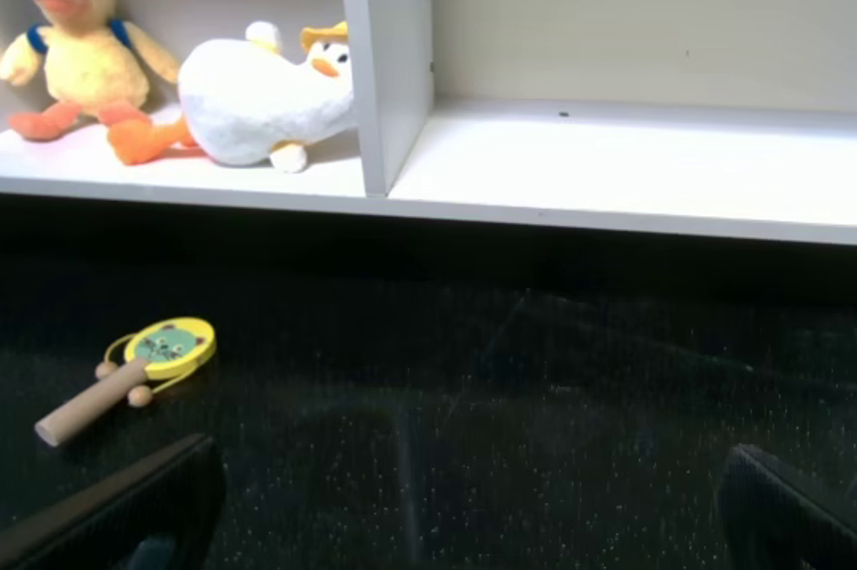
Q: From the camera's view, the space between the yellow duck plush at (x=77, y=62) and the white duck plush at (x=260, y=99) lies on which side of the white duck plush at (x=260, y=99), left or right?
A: left
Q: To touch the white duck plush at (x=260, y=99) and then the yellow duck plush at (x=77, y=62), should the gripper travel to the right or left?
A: left
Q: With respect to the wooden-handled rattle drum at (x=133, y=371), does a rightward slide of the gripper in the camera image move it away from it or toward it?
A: away from it
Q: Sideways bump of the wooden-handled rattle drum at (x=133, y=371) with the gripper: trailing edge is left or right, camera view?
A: right
